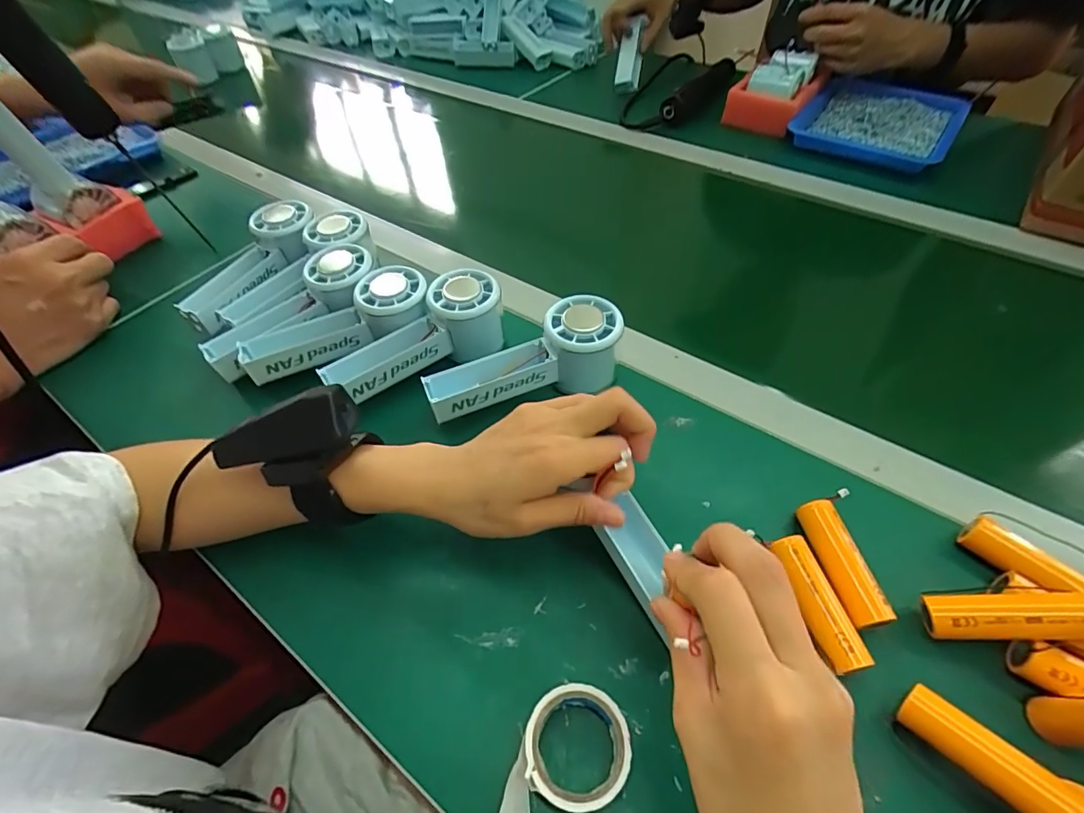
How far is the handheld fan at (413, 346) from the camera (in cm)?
38.4
